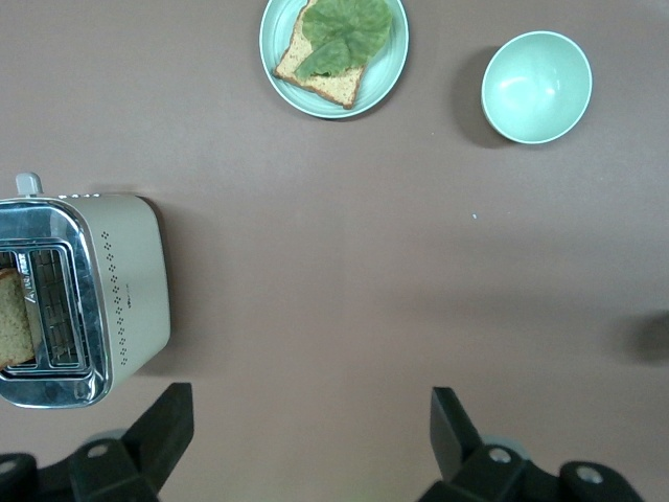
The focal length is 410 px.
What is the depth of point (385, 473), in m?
0.664
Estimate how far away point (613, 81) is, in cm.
54.5
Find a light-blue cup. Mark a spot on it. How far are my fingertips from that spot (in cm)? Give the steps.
Where the fingertips would meet: at (312, 408), depth: about 16.4 cm
Light-blue cup: at (537, 78), depth: about 53.5 cm
Ahead = object depth - fingertip depth = 53.5 - 16.4 = 37.1 cm
Right of the fingertips: about 27.7 cm
Down from the fingertips: about -29.8 cm
Total distance = sqrt(ahead^2 + right^2 + down^2) = sqrt(37.1^2 + 27.7^2 + (-29.8)^2) = 55.1 cm
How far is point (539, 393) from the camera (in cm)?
62.5
